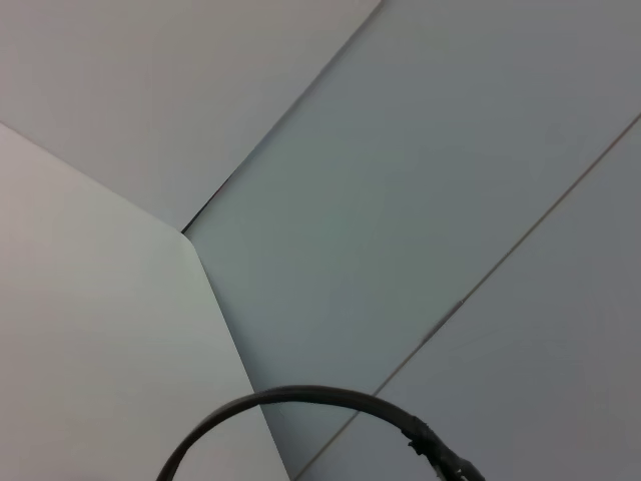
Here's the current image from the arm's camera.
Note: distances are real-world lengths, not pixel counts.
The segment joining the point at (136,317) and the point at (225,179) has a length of 29.7 cm.
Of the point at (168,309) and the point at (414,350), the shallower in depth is the point at (414,350).
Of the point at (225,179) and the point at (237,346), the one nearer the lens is the point at (237,346).
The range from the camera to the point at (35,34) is 62.0 cm.
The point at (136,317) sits 53.1 cm from the camera.
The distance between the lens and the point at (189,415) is 46.7 cm.
